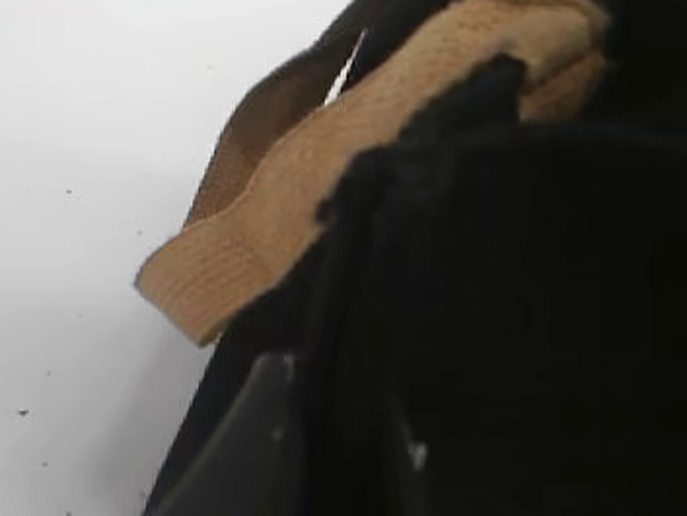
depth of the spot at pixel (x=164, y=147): 36.5 cm
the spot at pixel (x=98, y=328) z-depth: 29.0 cm
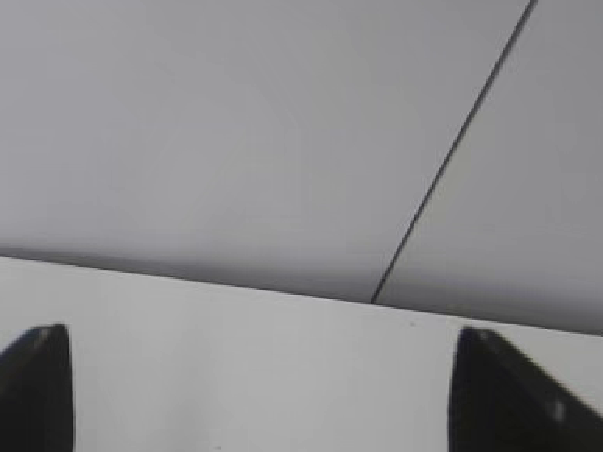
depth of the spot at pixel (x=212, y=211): 29.6 cm
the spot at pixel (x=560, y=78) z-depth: 25.8 cm
